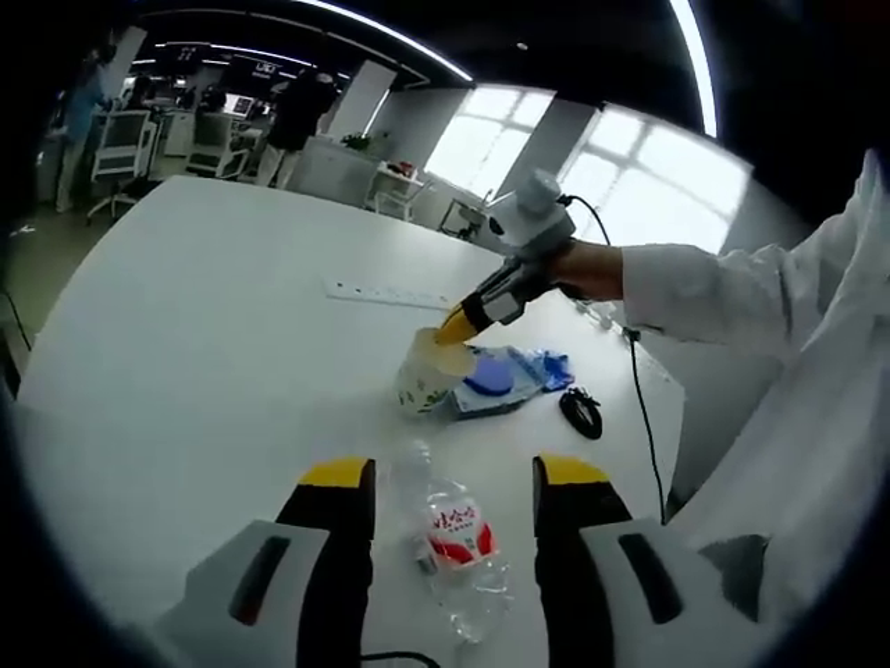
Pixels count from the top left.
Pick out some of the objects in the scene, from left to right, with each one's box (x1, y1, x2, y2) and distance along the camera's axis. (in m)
- white power strip: [324, 278, 453, 312]; 0.443 m
- green potted plant: [341, 132, 371, 153]; 2.893 m
- office chair: [374, 181, 432, 223]; 2.668 m
- clear plastic bottle: [394, 440, 512, 643]; 0.156 m
- office chair: [438, 199, 488, 241]; 3.071 m
- black cable tie roll: [559, 387, 602, 440]; 0.486 m

